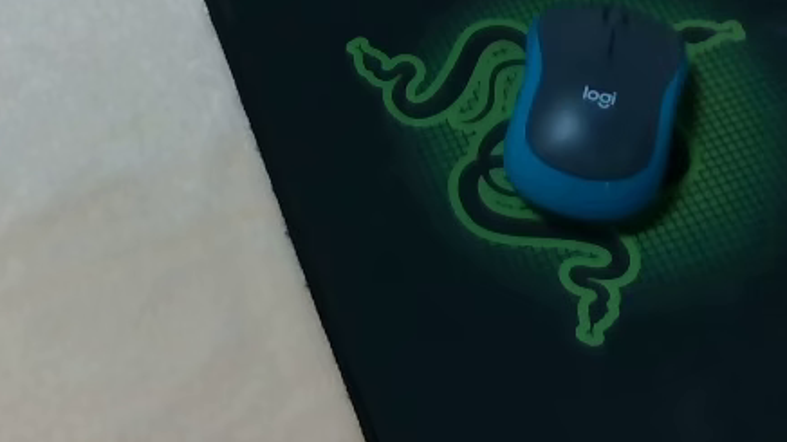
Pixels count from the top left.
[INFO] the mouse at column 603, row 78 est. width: 52 mm.
